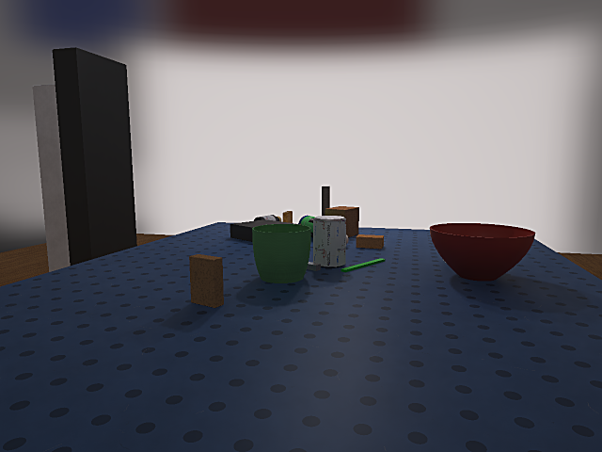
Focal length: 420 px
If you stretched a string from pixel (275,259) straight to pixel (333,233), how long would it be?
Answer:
17.8 centimetres
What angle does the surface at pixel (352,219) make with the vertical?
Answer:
0°
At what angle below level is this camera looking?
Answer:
8°
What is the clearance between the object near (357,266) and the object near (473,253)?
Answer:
13.7 centimetres
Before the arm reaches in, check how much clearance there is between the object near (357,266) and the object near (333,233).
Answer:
2.1 centimetres
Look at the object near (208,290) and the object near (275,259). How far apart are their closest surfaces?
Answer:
13.1 centimetres
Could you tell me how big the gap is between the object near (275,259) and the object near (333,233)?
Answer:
5.5 centimetres
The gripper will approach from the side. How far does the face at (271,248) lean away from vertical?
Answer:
3°
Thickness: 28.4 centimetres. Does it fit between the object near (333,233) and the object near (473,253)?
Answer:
no
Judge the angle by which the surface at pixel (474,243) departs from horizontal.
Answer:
78°
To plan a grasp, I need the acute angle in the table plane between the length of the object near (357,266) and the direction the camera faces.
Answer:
45°
